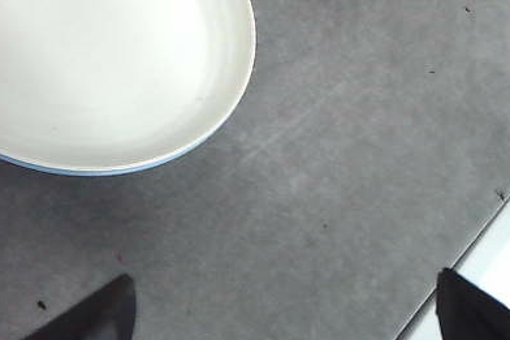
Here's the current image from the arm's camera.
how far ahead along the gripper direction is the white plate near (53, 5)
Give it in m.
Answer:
~0.243 m
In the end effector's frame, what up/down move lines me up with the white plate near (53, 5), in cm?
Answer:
up by 2.7 cm
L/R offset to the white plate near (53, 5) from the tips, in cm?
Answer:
left by 13.6 cm
